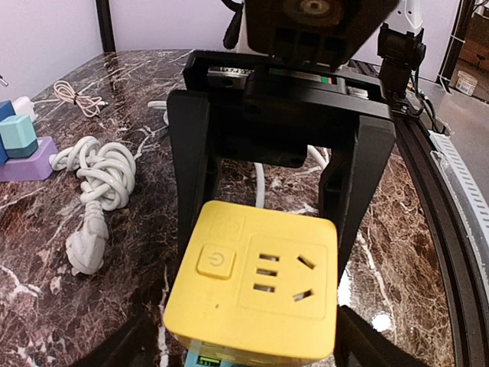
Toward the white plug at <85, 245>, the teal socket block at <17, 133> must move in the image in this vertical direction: down.
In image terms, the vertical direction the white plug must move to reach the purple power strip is up.
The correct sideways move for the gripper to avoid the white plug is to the right.
